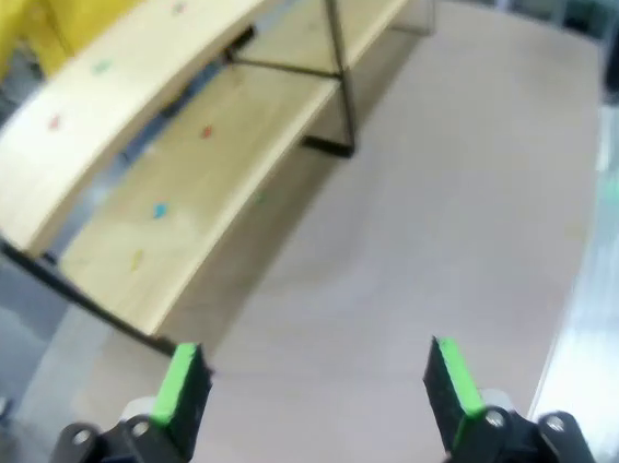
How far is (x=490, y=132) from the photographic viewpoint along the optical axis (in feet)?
2.064

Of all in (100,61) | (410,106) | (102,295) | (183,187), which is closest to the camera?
(100,61)

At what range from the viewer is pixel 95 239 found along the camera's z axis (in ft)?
1.473

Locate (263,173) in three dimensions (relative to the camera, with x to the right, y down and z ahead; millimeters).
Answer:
(-54, -69, 455)

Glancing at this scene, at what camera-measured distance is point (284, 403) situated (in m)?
0.471

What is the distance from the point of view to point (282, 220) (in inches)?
24.27

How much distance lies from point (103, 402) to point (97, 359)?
2.80 inches

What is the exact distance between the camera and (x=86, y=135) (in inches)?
10.57

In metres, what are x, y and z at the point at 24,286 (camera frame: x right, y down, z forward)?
(-1.472, 0.255, 1.651)

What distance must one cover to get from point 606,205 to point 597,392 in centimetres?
38.4

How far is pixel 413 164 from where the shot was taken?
624 mm

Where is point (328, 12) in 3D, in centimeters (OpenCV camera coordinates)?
(1.8, -23.8, 38.4)

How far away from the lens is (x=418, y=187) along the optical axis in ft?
1.964

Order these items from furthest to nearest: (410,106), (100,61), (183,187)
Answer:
(410,106) → (183,187) → (100,61)

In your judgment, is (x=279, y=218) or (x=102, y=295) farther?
(x=279, y=218)

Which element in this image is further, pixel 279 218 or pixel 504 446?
pixel 279 218

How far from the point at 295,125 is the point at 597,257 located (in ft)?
1.955

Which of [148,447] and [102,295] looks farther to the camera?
[102,295]

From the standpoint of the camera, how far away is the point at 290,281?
559 millimetres

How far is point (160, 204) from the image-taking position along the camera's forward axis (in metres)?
0.459

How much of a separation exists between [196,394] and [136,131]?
0.226 m

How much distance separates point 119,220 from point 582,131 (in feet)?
2.529

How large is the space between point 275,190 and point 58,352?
4.682ft
